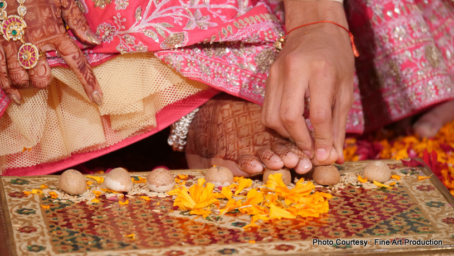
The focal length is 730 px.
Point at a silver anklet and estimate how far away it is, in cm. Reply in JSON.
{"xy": [180, 131], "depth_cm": 72.8}
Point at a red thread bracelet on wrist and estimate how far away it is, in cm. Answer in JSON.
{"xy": [282, 39], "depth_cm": 67.8}
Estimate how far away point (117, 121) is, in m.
0.690
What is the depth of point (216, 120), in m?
0.692
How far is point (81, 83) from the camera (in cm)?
64.3
